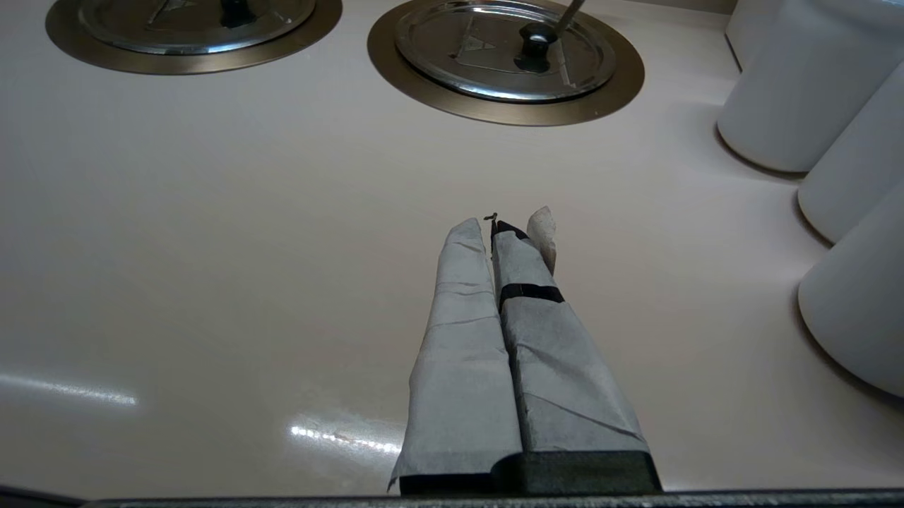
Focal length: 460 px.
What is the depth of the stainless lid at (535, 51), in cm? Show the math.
True size ≈ 21.6 cm
Opposite edges: (399, 51), (612, 51)
Apparent size = 612 − 399 = 213 px
Distance from the camera = focal length × true size / apparent size = 460 × 21.6 / 213 = 46.6 cm
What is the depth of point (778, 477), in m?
0.221
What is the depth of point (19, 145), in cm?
32.3
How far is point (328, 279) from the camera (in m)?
0.274
